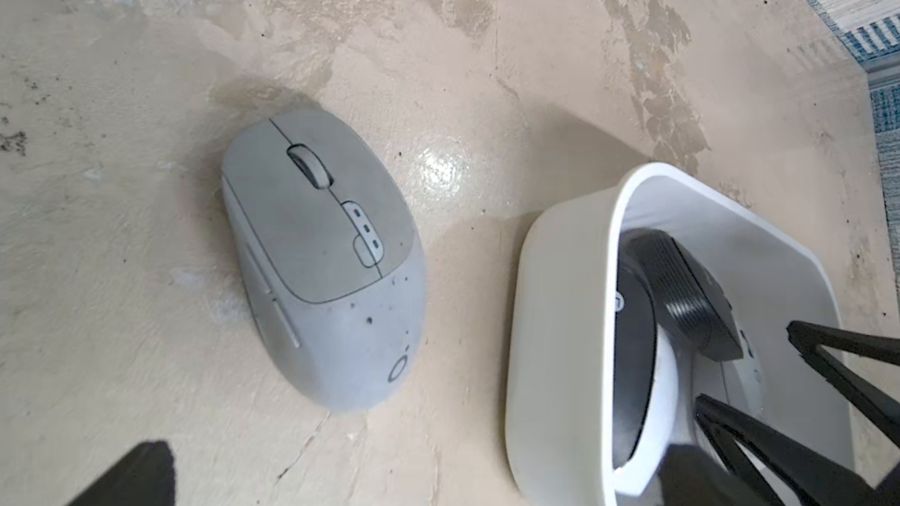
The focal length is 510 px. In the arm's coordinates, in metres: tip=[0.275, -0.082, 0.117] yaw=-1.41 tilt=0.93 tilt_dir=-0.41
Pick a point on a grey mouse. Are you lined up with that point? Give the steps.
Grey mouse: pixel (322, 258)
Spot straight below the gripper: (249, 408)
Error right in the image ≈ 0.006 m
Error up in the image ≈ 0.044 m
Image right, in the arm's axes = (cos(yaw), sin(yaw)) = (cos(-1.41), sin(-1.41)) = (0.160, -0.987)
Image up, in the arm's axes = (-sin(yaw), cos(yaw)) = (0.987, 0.160)
Move = error right × image right + error up × image up = 0.006 × (0.160, -0.987) + 0.044 × (0.987, 0.160) = (0.044, 0.001) m
New position = tip + move = (0.275, -0.082) + (0.044, 0.001) = (0.319, -0.081) m
Length of the move = √(0.044² + 0.001²) = 0.044 m
Lined up (within 0.02 m)? 0.044 ≥ 0.02, so no
